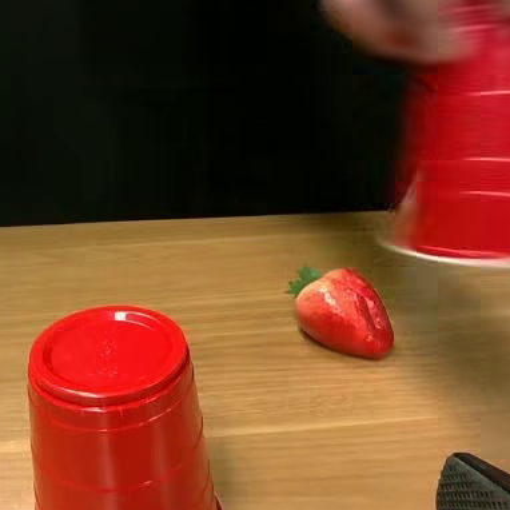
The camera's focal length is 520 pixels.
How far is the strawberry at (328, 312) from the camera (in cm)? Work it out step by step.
Physical span ~ 6.5 cm
Edges: (295, 310), (387, 316)
Span in the image = sqrt((387 - 295)**2 + (316 - 310)**2) = 92 px
Distance = focal length * physical span / span in the image = 520 * 6.5 / 92 = 36.7 cm
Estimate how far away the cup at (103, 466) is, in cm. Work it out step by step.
Physical span ~ 7.1 cm
Edges: (33, 469), (208, 463)
Span in the image = sqrt((208 - 33)**2 + (469 - 463)**2) = 175 px
Distance = focal length * physical span / span in the image = 520 * 7.1 / 175 = 21.1 cm
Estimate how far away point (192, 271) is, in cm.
50.4
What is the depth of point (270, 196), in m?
0.677
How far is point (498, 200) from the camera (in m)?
0.221
